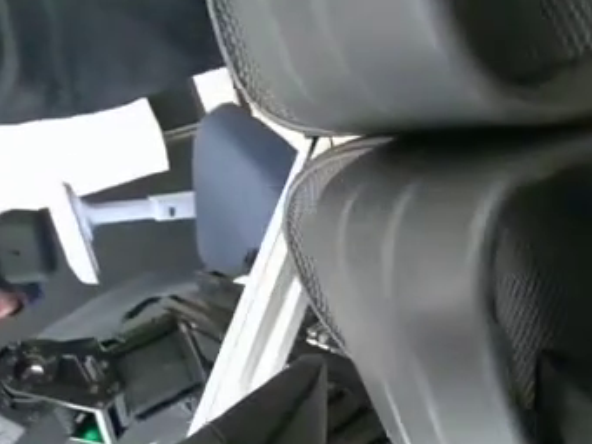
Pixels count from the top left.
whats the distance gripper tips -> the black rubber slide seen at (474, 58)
Approximately 5.8 centimetres
